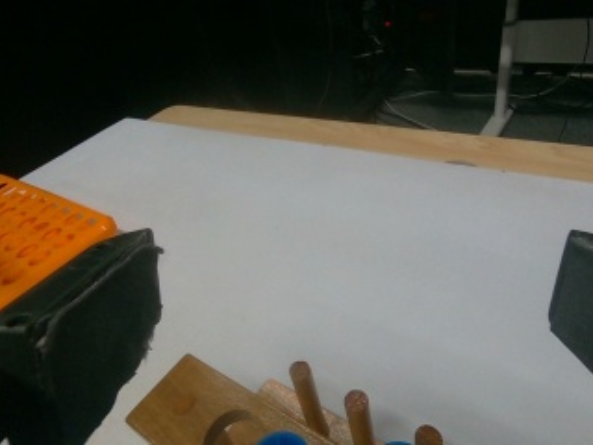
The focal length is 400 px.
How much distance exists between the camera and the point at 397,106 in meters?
1.943

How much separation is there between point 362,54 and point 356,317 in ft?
5.599

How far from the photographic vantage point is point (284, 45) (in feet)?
5.044

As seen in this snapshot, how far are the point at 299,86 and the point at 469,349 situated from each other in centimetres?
151.9

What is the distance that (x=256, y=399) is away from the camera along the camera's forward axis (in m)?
0.156

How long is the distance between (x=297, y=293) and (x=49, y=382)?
0.834 ft

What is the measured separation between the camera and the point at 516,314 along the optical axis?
25.4cm

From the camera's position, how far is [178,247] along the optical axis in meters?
0.384

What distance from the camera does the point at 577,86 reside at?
173.3 centimetres

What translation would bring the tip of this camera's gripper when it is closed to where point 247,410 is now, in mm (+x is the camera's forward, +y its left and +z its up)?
(42, 32, -65)

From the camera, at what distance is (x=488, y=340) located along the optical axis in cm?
24.5

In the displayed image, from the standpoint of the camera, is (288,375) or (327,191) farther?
(327,191)

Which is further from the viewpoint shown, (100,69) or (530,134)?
(530,134)

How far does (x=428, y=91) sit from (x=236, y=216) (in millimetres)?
1875

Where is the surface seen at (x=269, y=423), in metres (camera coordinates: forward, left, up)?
(0.148, 0.010, -0.074)

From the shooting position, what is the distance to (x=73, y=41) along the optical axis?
1170mm

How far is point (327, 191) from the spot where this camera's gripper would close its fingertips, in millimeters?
297

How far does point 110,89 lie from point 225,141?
37.57 inches

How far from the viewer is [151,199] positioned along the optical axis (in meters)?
0.464

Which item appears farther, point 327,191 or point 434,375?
point 327,191

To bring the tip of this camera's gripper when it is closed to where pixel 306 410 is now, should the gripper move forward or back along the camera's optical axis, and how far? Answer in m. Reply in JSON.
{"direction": "forward", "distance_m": 0.075}

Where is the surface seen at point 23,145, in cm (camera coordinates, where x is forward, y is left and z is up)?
(108.8, 72.3, 20.4)

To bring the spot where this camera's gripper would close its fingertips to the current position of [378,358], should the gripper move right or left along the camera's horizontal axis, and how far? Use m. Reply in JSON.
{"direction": "right", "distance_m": 0.039}

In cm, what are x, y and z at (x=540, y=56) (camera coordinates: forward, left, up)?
(143.1, -89.4, 60.9)

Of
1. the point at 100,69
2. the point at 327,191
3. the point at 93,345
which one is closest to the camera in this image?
the point at 93,345

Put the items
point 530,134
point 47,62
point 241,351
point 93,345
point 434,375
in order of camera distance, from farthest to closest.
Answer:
point 530,134
point 47,62
point 241,351
point 434,375
point 93,345

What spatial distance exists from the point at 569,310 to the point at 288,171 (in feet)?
1.269
